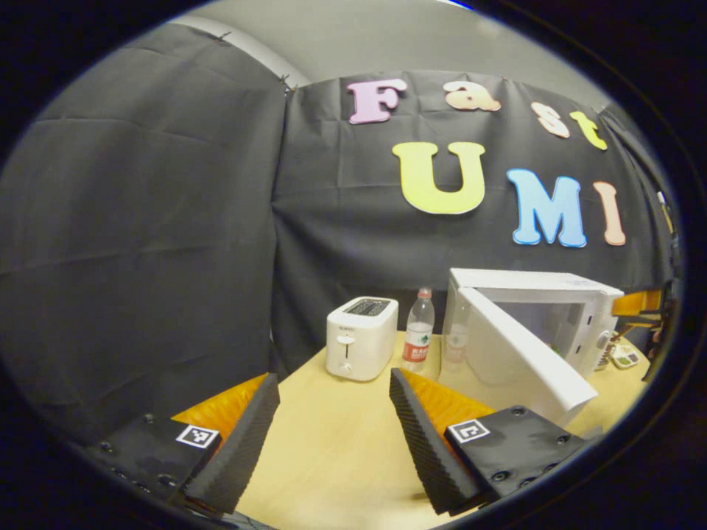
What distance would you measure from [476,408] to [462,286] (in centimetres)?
38.1

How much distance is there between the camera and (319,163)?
0.86 m

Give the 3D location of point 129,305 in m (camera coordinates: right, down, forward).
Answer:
(-0.549, 0.113, 0.374)

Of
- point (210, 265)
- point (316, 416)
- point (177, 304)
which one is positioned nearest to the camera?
point (316, 416)

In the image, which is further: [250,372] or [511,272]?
[250,372]

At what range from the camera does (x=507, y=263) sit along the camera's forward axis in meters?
0.72

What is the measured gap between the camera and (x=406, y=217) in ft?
2.60

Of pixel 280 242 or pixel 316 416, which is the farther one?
pixel 280 242

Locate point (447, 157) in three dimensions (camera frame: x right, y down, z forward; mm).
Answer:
(363, -457, 751)

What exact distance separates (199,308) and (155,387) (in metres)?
0.33

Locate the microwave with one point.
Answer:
[540,312]

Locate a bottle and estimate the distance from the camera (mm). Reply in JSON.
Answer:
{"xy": [417, 331], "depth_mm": 542}

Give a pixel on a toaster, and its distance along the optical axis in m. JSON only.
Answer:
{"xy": [360, 336], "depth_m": 0.481}

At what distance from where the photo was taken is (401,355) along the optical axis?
0.64m

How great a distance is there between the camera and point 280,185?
0.89 meters

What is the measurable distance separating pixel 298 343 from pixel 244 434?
3.209ft

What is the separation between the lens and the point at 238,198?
0.71 meters

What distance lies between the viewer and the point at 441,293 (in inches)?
30.58

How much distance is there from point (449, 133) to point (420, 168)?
245 mm

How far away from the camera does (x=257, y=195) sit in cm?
79.6
